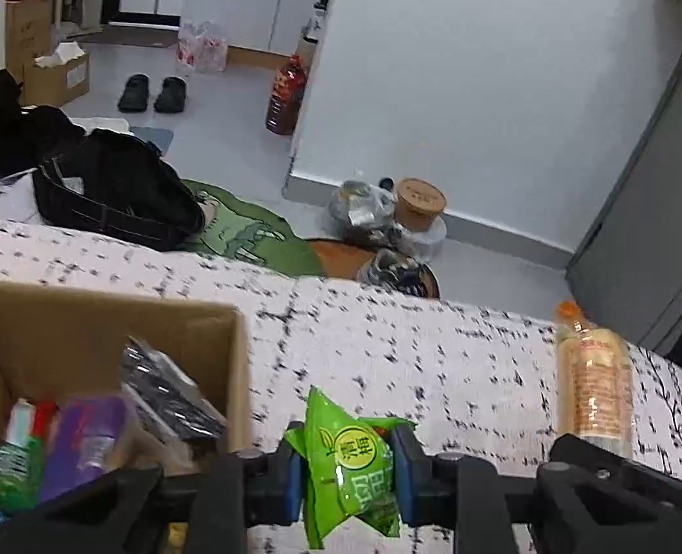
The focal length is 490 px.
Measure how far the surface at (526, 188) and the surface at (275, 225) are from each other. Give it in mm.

713mm

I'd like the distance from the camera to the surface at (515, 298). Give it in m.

1.282m

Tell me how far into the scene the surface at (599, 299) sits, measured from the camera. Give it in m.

1.246m

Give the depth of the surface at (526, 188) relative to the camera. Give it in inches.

51.2in

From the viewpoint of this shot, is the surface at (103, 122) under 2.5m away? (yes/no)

yes

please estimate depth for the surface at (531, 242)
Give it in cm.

139.2cm

